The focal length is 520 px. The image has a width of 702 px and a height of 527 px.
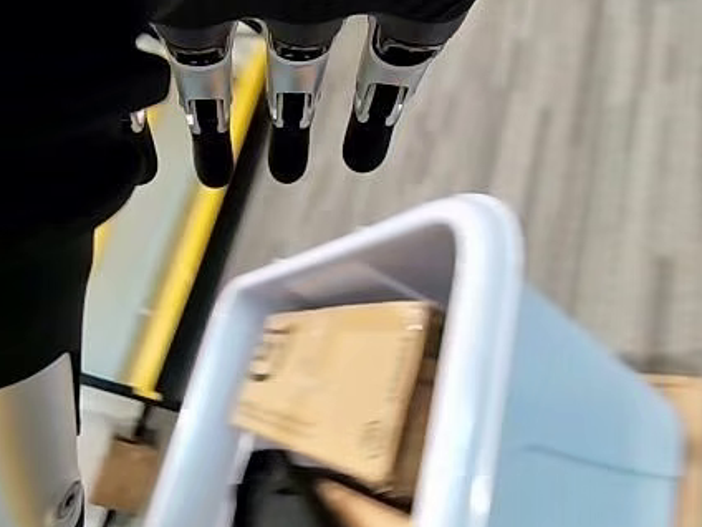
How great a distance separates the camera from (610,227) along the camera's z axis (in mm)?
699

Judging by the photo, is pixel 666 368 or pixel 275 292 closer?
pixel 275 292

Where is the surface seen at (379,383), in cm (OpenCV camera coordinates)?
(1.8, 7.9, 35.1)

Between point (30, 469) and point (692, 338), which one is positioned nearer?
point (30, 469)

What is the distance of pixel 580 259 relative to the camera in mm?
713

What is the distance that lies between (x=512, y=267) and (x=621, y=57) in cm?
64.3

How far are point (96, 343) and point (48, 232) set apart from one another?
168.7cm

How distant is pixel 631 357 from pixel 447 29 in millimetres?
593

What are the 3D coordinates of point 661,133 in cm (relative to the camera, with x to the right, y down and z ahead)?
(36.4, -15.5, 69.5)

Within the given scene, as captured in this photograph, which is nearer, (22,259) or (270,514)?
(22,259)

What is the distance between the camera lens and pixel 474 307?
0.26 m

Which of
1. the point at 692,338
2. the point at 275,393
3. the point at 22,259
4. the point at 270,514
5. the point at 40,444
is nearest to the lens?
the point at 22,259

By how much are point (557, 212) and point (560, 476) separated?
0.51 metres

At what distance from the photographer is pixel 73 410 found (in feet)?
0.29

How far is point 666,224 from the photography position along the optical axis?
649 mm

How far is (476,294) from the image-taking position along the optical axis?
0.27 meters

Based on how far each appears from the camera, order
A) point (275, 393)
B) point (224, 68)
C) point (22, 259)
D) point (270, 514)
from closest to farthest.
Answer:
point (22, 259), point (224, 68), point (270, 514), point (275, 393)

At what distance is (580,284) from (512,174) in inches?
8.56

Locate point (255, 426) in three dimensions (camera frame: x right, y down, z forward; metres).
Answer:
(-0.083, 0.142, 0.447)

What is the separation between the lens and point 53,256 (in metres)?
0.06

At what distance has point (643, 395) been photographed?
392 mm

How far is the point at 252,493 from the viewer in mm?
414
